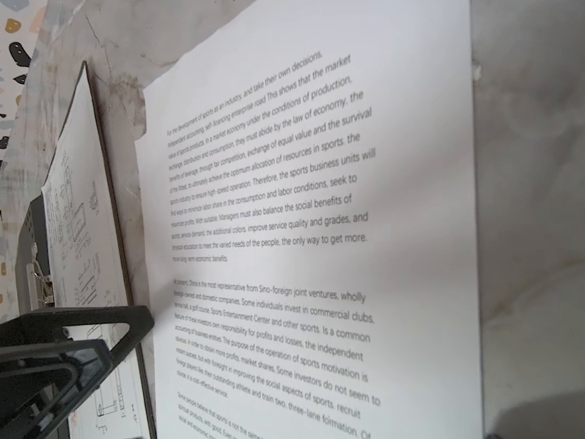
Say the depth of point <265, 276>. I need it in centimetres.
approximately 15.7 centimetres
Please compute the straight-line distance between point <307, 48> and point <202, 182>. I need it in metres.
approximately 0.087 metres
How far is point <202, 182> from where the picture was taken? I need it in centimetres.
approximately 19.6 centimetres
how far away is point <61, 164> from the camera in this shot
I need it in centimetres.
approximately 40.2 centimetres
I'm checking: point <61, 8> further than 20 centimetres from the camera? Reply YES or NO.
YES
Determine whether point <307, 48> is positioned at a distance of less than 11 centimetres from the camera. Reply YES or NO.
NO
